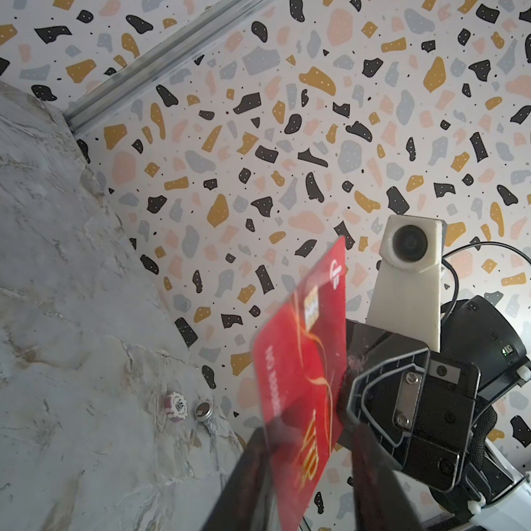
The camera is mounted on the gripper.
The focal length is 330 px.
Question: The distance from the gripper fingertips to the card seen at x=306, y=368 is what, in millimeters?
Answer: 20

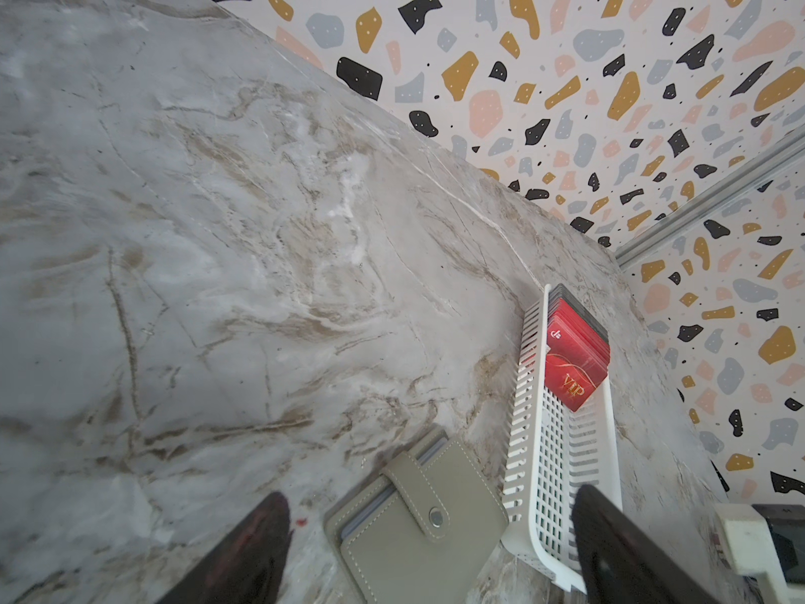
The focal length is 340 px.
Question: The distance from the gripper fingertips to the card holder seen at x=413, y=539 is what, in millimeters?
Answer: 129

